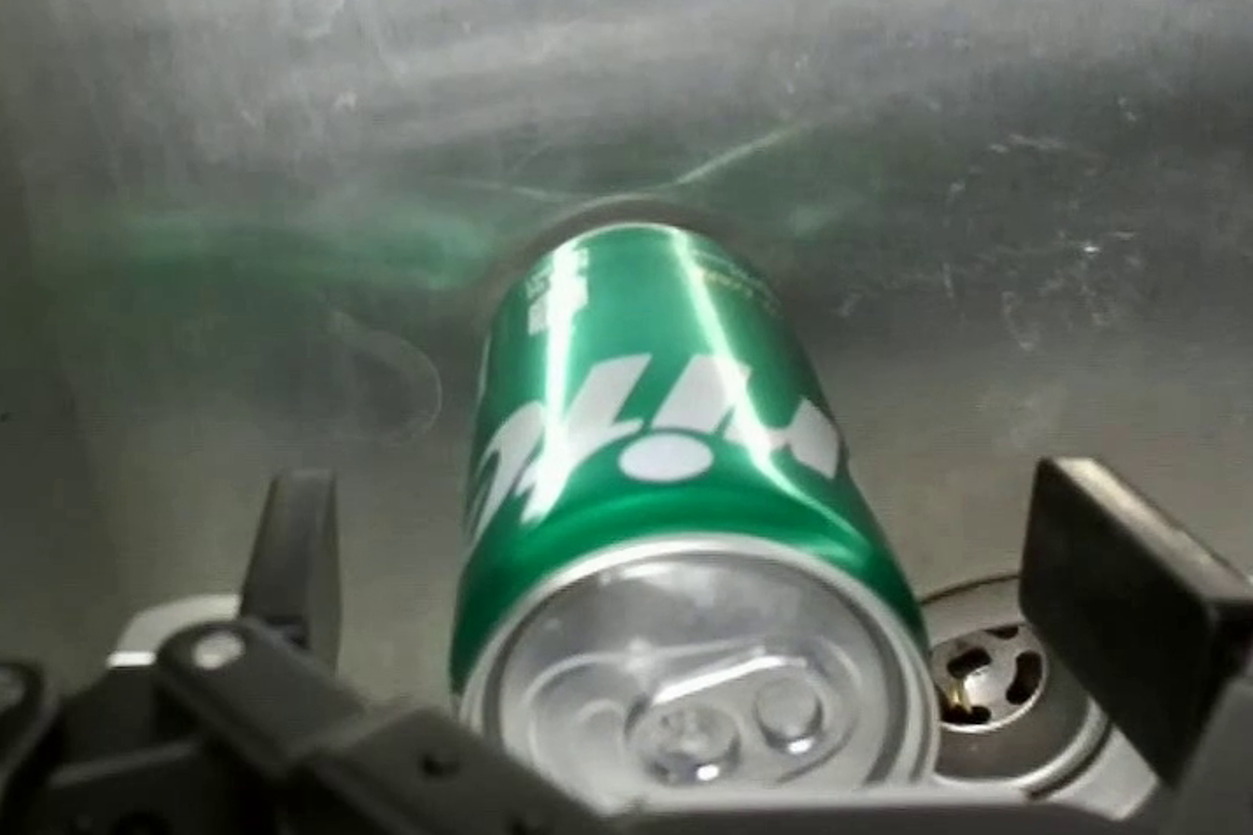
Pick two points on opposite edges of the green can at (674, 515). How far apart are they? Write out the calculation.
Actual size ≈ 4.7 cm
Edge pixels: (469, 545), (857, 489)
Size in pixels = √((857 − 469)² + (545 − 489)²) = 392 px
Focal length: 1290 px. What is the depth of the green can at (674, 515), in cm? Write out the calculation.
Depth = focal length × actual size ÷ size in pixels = 1290 × 4.7 ÷ 392 = 15.5 cm
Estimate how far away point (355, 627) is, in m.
0.28
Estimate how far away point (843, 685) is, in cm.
14.3
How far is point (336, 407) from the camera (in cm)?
25.8
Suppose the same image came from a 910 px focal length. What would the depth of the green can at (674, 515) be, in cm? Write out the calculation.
Depth = focal length × actual size ÷ size in pixels = 910 × 4.7 ÷ 392 = 10.9 cm
